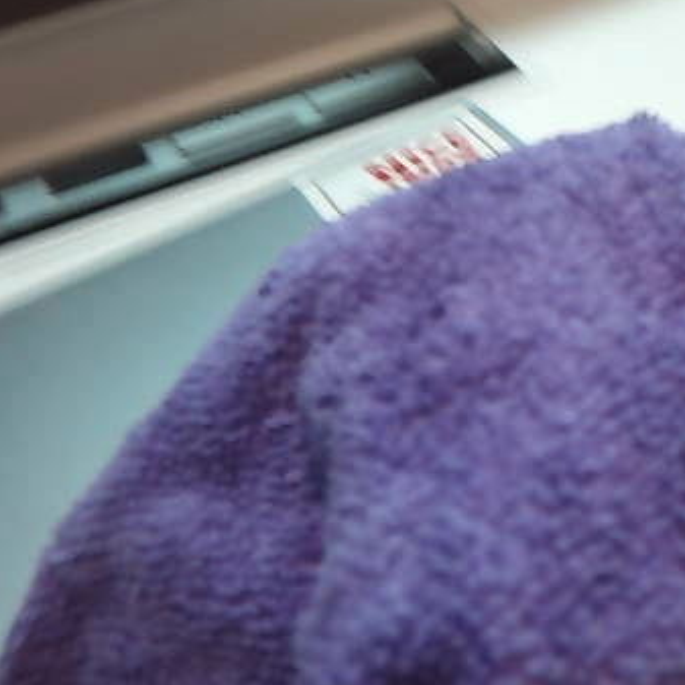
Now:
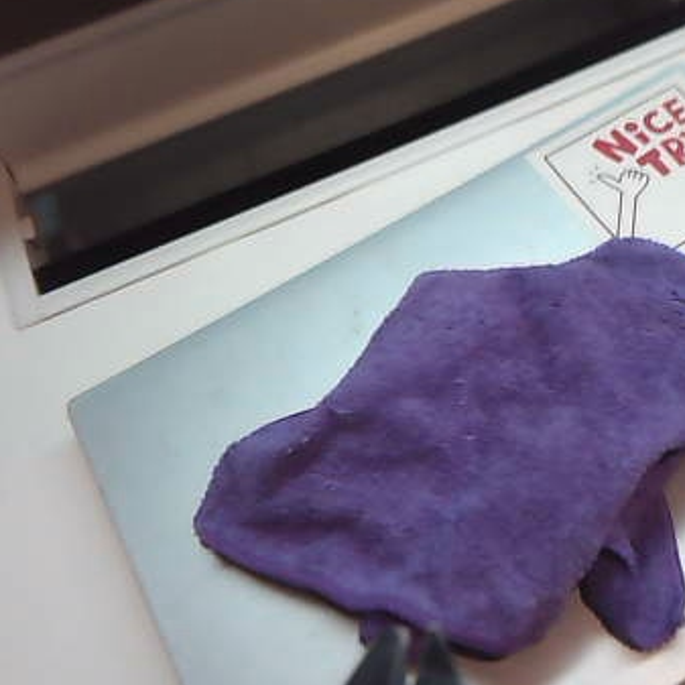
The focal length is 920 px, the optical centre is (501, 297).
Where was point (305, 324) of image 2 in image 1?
[14, 337]
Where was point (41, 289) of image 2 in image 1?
out of view
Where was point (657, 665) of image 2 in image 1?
hidden
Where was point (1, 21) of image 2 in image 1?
out of view
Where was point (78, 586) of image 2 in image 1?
out of view
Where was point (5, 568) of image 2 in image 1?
out of view
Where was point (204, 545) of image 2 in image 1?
out of view
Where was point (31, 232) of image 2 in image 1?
out of view
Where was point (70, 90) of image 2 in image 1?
out of view
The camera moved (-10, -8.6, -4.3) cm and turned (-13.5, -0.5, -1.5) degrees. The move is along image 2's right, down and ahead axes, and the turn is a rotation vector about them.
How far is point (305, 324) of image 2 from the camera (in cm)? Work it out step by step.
In image 1: (14, 337)
Lens distortion: small
Corrected for the turn = (14, 337) rotated by (13.5, 0.5, 1.5) degrees = (17, 105)
Disparity in x = 17 - 305 = -288 px
Pixels from centre = 17 - 501 = -484 px
Depth = (focal length × move right - pixels from centre × move ahead) / disparity = (920 × (-10) - (-484) × (-4.3)) / (-288) = (-9200 - 2081.2) / (-288) = -11281.2 / (-288) = 39.2 cm
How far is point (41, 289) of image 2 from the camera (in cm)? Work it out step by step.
In image 1: out of view, so can't triangulate
Estimated depth ≈ 44.1 cm
